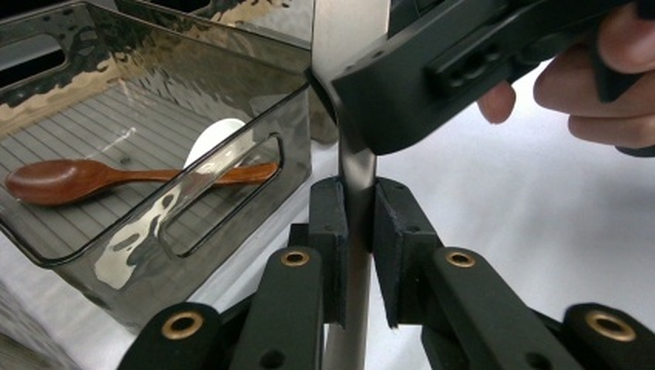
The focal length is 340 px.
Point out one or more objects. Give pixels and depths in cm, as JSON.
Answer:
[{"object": "wooden spoon", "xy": [84, 178], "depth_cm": 22.5}, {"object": "knife", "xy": [351, 167], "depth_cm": 9.4}]

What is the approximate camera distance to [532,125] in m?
0.291

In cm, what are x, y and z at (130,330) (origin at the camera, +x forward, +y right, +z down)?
(17.0, -10.1, 7.5)

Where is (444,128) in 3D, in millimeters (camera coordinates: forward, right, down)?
(287, 100, -49)

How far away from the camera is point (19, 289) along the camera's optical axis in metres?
0.189

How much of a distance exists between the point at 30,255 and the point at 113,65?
0.284 m

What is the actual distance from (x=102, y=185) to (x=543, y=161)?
1.051 feet

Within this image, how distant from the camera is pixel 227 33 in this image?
0.252 metres

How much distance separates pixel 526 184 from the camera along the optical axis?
24.4cm

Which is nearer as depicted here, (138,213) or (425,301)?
(425,301)

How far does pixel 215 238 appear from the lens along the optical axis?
18.3cm

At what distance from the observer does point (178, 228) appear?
0.215 m

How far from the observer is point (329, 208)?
0.083 m

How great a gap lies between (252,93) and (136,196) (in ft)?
0.360

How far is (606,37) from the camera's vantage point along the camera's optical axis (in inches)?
3.65

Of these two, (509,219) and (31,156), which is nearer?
(509,219)

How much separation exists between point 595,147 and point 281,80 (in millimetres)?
257
